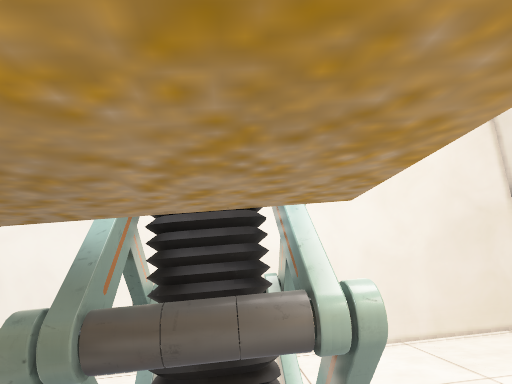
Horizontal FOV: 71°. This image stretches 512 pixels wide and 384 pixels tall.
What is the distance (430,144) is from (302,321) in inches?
6.58

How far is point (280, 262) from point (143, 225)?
148.5 cm

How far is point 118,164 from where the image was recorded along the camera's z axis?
0.364 ft

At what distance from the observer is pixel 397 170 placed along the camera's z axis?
0.151 m

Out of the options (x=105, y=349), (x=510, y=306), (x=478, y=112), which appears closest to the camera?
(x=478, y=112)

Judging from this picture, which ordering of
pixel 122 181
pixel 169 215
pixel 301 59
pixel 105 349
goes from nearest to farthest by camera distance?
pixel 301 59
pixel 122 181
pixel 105 349
pixel 169 215

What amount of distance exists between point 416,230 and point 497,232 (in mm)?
480

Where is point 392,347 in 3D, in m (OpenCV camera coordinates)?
(0.685, 0.780, 1.808)

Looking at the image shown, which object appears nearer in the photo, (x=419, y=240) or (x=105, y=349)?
(x=105, y=349)

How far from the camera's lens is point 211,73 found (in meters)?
0.065

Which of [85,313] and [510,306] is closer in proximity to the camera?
[85,313]

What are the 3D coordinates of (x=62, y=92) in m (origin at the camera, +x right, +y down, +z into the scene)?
(-0.036, -0.018, 0.067)

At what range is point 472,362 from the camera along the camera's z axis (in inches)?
57.25

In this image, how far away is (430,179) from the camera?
2.104m

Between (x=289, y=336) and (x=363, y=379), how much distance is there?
0.282 ft

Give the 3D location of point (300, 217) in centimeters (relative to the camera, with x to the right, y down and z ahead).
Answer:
(4.2, 2.4, 34.1)

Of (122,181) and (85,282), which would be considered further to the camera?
(85,282)

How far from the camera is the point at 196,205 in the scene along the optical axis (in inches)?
7.43

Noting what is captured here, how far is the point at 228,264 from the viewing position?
1.303 ft

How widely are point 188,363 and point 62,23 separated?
24.2 cm

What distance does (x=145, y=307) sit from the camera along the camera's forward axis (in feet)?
0.834

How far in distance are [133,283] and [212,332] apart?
0.325 m

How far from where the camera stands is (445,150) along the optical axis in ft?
7.054
